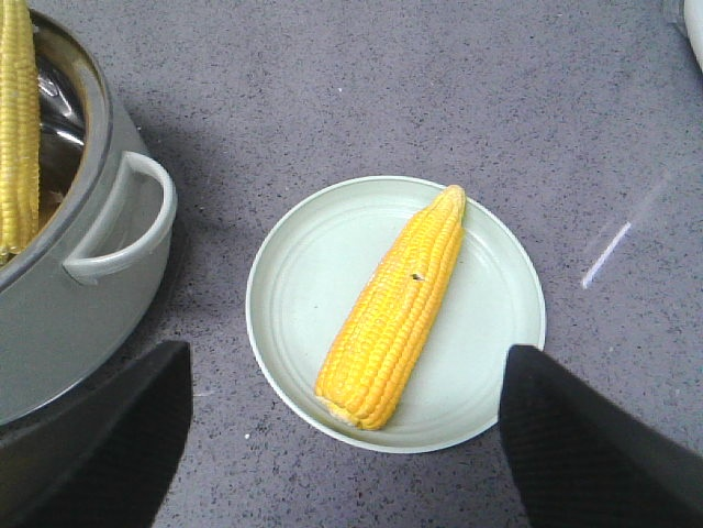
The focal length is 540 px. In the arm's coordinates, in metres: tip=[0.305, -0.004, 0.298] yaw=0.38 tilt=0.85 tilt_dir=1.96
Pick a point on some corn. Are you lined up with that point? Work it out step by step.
Corn: at (377, 347)
Going straight down, the gripper lands at: (345, 476)
Error right in the picture ~ 0.017 m
Error up in the picture ~ 0.065 m
Picture right, in the arm's axes = (cos(yaw), sin(yaw)) = (cos(0.38), sin(0.38)) = (0.929, 0.371)
Picture up, in the arm's axes = (-sin(yaw), cos(yaw)) = (-0.371, 0.929)
Move = error right * picture right + error up * picture up = 0.017 * (0.929, 0.371) + 0.065 * (-0.371, 0.929) = (-0.008, 0.067) m
Target = tip + move = (0.305, -0.004) + (-0.008, 0.067) = (0.297, 0.063) m
Distance to move = sqrt((-0.008)**2 + 0.067**2) = 0.067 m
Lined up (within 0.02 m)? 0.067 >= 0.02, so no
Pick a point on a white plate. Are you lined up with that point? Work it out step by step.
White plate: at (319, 257)
Going straight down, the gripper lands at: (345, 476)
Error right in the picture ~ -0.020 m
Error up in the picture ~ 0.144 m
Picture right, in the arm's axes = (cos(yaw), sin(yaw)) = (cos(0.38), sin(0.38)) = (0.929, 0.371)
Picture up, in the arm's axes = (-sin(yaw), cos(yaw)) = (-0.371, 0.929)
Move = error right * picture right + error up * picture up = -0.020 * (0.929, 0.371) + 0.144 * (-0.371, 0.929) = (-0.072, 0.126) m
Target = tip + move = (0.305, -0.004) + (-0.072, 0.126) = (0.233, 0.122) m
Distance to move = sqrt((-0.072)**2 + 0.126**2) = 0.145 m
Lined up (within 0.02 m)? 0.145 >= 0.02, so no
